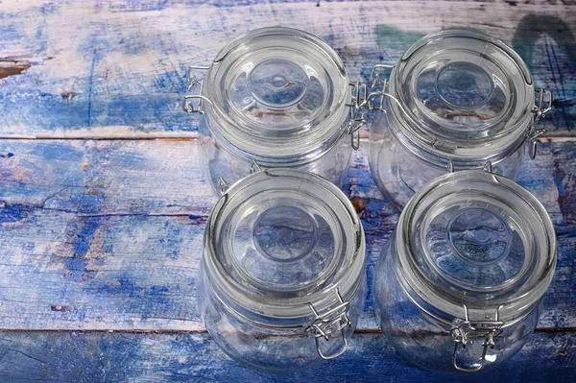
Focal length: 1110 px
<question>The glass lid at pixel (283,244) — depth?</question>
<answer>687 millimeters</answer>
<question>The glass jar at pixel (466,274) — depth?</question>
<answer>677 millimeters</answer>
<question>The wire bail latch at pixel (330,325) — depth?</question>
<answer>676 millimeters</answer>
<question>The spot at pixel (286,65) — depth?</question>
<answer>736 millimeters</answer>
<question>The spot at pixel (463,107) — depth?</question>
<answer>729 millimeters</answer>
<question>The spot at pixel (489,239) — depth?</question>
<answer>688 millimeters</answer>
